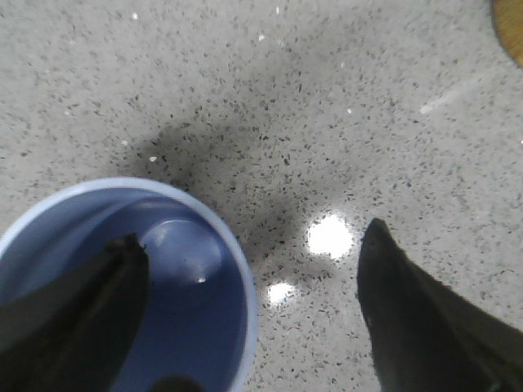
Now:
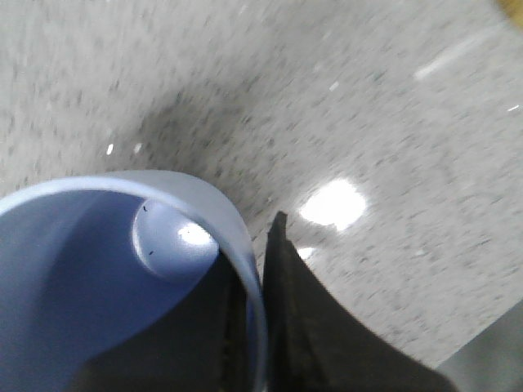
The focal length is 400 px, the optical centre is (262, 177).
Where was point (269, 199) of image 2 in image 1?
[282, 217]
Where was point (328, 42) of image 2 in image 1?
[345, 71]
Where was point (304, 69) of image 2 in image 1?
[321, 93]
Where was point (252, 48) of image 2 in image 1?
[271, 72]
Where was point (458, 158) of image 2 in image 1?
[472, 186]
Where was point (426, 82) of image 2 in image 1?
[439, 111]
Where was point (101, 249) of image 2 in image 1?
hidden
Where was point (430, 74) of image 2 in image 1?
[442, 105]
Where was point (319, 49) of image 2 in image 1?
[335, 76]
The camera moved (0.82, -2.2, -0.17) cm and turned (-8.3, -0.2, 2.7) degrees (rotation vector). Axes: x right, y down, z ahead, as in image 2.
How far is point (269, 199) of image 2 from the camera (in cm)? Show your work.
Same point in image 1: (282, 217)
Lens distortion: small
With the camera's turn undone = (282, 217) rotated by (8.3, 0.2, -2.7) degrees = (284, 158)
Disparity in y = 158 - 199 = -41 px
Pixels from centre = 158 - 177 = -19 px
Depth = (focal length * move down - pixels from centre * move ahead) / disparity = (400 * (-2.2) - (-19) * (-0.17)) / (-41) = (-880 - 3.23) / (-41) = -883.23 / (-41) = 21.5 cm
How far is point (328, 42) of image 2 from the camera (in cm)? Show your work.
Same point in image 1: (345, 71)
Lens distortion: small
With the camera's turn undone = (345, 71) rotated by (8.3, 0.2, -2.7) degrees = (344, 2)
Disparity in y = 2 - 42 = -40 px
Pixels from centre = 2 - 177 = -175 px
Depth = (focal length * move down - pixels from centre * move ahead) / disparity = (400 * (-2.2) - (-175) * (-0.17)) / (-40) = (-880 - 29.75) / (-40) = -909.75 / (-40) = 22.7 cm
